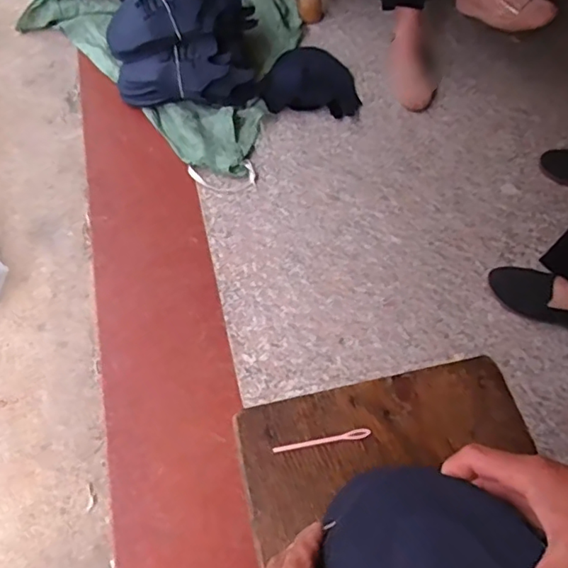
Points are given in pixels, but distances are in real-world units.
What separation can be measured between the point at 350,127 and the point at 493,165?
316 mm

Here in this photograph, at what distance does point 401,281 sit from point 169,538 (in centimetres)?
57.7

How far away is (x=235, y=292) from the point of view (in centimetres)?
99.7

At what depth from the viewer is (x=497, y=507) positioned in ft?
1.19

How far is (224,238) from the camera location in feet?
3.49

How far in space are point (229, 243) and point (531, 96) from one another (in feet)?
2.60

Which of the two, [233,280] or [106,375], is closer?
[106,375]

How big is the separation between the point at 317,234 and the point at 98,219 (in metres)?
0.42

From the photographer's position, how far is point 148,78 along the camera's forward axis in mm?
1178

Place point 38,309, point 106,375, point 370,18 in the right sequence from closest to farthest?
1. point 106,375
2. point 38,309
3. point 370,18

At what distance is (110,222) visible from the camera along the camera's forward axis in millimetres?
1059

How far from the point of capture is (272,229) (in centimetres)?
107.8

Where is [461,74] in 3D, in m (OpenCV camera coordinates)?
(0.429, -0.506, 1.340)

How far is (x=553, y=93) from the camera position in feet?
4.15

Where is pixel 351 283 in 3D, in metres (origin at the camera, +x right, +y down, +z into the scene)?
(0.124, -0.001, 1.015)

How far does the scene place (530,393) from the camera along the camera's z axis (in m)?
0.91

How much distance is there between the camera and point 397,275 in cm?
102.6

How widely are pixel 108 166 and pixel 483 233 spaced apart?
76.2 centimetres

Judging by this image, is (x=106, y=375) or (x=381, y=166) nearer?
(x=106, y=375)

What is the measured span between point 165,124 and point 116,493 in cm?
76.7

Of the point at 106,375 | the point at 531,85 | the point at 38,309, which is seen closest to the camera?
the point at 106,375

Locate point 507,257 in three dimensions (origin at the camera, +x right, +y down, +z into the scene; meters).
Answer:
(0.422, -0.050, 1.048)

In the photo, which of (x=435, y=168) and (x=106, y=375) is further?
(x=435, y=168)
